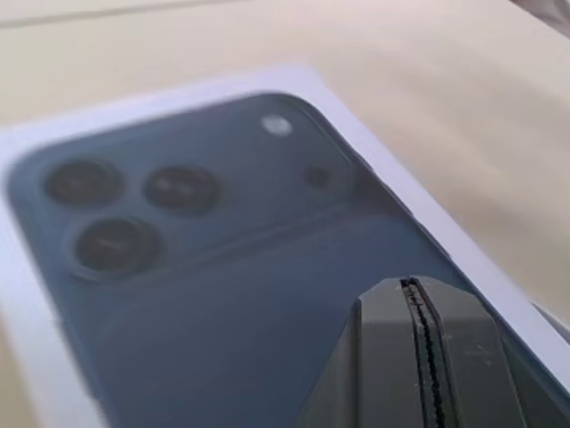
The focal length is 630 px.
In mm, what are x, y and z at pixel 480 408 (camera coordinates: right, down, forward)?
(20, 20, 63)

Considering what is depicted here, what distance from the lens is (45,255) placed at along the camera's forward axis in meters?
0.136

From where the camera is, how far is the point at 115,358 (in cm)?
12.0

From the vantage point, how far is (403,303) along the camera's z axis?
0.270 feet

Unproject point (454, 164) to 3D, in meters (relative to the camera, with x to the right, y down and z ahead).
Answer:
(0.070, -0.020, 0.255)

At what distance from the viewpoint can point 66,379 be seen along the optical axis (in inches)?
4.46

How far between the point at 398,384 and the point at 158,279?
3.12 inches

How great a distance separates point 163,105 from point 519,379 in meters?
0.146

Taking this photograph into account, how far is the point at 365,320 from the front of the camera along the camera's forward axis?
7.7cm

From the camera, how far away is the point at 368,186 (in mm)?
180

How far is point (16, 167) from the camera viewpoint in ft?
0.510

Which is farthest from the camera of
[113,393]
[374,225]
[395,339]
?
[374,225]

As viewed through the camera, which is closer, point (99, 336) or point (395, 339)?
point (395, 339)

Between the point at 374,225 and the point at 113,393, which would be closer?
the point at 113,393

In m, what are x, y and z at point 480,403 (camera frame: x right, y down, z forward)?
(0.020, 0.020, 0.063)

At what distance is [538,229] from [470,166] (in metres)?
0.039

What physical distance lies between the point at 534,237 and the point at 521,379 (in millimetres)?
183

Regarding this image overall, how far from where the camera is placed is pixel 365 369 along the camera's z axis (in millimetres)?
69

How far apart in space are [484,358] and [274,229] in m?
0.086

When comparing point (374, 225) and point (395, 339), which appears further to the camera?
point (374, 225)

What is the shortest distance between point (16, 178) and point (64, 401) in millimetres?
63

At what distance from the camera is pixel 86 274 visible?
13.3cm

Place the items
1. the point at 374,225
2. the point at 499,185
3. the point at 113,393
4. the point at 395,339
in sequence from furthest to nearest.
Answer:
the point at 499,185 → the point at 374,225 → the point at 113,393 → the point at 395,339
